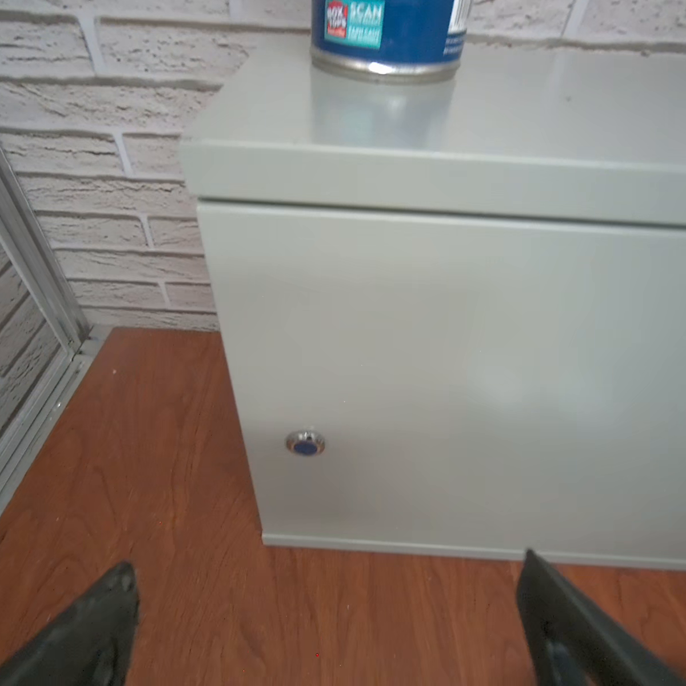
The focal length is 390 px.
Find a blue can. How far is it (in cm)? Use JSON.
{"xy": [375, 39], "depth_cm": 18.5}
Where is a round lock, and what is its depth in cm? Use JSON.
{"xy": [302, 441], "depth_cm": 25.5}
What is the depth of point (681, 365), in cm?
19.7
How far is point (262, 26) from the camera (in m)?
0.366
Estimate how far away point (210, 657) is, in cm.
32.5
